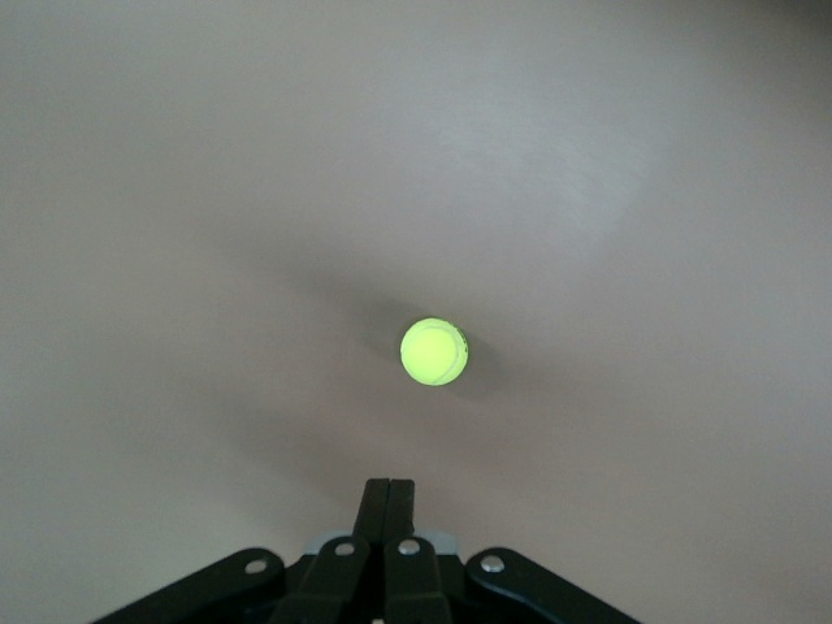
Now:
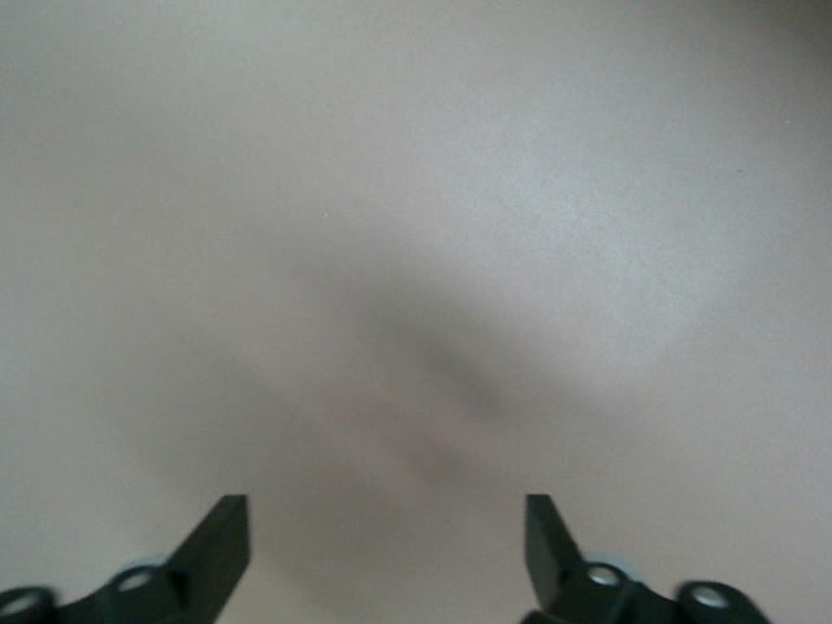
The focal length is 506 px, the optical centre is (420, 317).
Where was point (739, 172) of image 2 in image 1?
[623, 49]
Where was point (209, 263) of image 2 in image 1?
[249, 231]
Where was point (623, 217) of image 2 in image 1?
[550, 106]
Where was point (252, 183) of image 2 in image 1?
[265, 160]
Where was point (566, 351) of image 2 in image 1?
[535, 218]
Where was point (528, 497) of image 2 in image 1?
on the gripper
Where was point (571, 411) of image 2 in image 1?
[551, 261]
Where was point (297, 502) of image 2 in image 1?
[367, 394]
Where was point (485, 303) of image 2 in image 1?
[467, 199]
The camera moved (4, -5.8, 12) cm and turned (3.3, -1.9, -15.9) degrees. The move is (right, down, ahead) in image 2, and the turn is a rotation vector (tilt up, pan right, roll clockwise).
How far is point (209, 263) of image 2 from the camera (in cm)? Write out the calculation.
Match in image 1: (249, 231)
Lens distortion: small
Without the rotation = (249, 231) rotated by (-3.3, 1.9, 15.9) degrees = (294, 221)
Shift in x = 294 - 209 = 85 px
Pixels from centre = 294 - 420 = -126 px
Depth = (focal length × move right - pixels from centre × move ahead) / shift = (506 × 4 - (-126) × 12) / 85 = (2024 - (-1512)) / 85 = 3536 / 85 = 41.6 cm
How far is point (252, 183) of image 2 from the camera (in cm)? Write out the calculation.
Match in image 1: (265, 160)
Lens distortion: small
Without the rotation = (265, 160) rotated by (-3.3, 1.9, 15.9) degrees = (329, 159)
Shift in x = 329 - 252 = 77 px
Pixels from centre = 329 - 420 = -91 px
Depth = (focal length × move right - pixels from centre × move ahead) / shift = (506 × 4 - (-91) × 12) / 77 = (2024 - (-1092)) / 77 = 3116 / 77 = 40.5 cm
